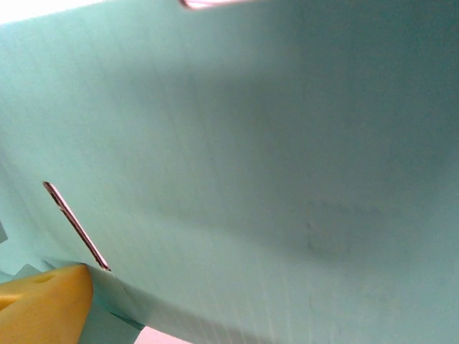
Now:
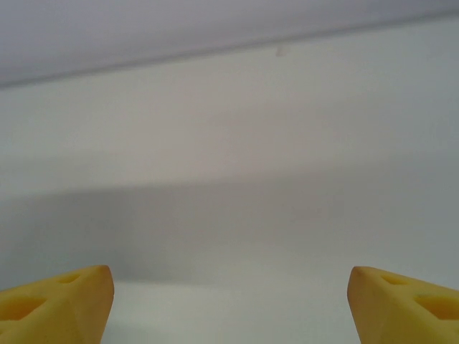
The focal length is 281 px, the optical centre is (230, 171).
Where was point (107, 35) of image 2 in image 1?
out of view
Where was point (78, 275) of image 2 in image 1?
on the gripper
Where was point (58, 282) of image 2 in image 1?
on the gripper
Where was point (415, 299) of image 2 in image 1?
on the gripper
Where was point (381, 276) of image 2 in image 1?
on the gripper
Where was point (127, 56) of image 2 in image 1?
out of view
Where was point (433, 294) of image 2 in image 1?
on the gripper
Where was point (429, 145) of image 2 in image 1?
out of view
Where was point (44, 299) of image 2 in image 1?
on the gripper
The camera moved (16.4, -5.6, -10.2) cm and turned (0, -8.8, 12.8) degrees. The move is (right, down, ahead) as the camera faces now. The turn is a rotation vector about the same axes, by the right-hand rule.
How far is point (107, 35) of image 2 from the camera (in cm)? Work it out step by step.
Match in image 1: out of view, so can't triangulate
Depth ≈ 53.0 cm
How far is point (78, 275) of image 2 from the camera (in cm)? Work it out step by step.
Match in image 1: it moves with the camera, so can't triangulate
Depth ≈ 8.1 cm
